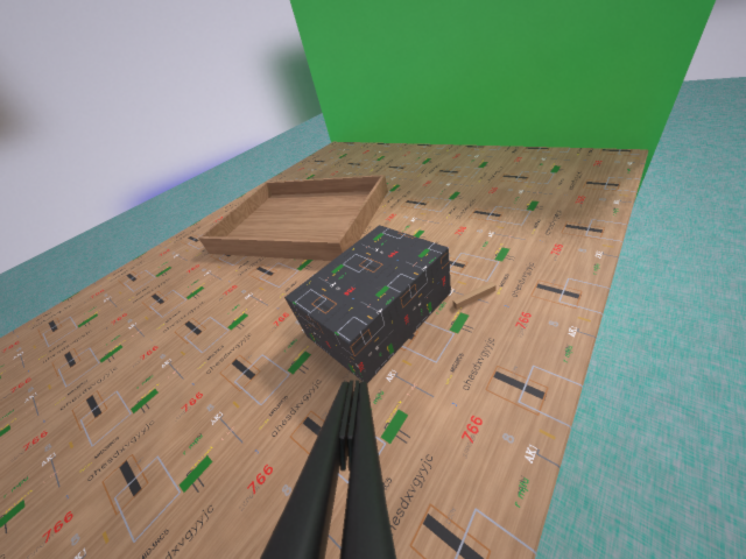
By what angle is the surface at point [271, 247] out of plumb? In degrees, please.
about 0°
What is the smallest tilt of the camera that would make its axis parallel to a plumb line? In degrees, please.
about 49°
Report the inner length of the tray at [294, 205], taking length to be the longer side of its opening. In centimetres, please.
about 32.7 cm
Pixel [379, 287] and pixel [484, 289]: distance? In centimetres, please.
about 15.4 cm
